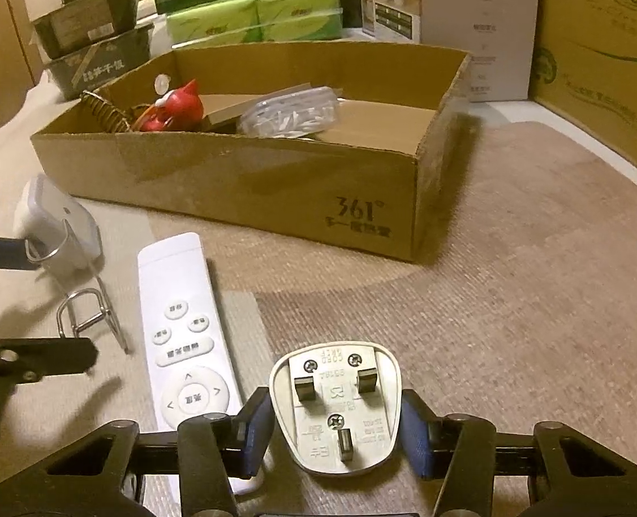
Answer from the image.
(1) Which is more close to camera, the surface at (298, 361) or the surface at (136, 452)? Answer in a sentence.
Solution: That's the surface at (136, 452).
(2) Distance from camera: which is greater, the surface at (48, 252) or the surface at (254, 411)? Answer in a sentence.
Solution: The more distant is the surface at (48, 252).
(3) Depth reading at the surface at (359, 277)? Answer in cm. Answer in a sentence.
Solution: The surface at (359, 277) sits about 22.3 cm away.
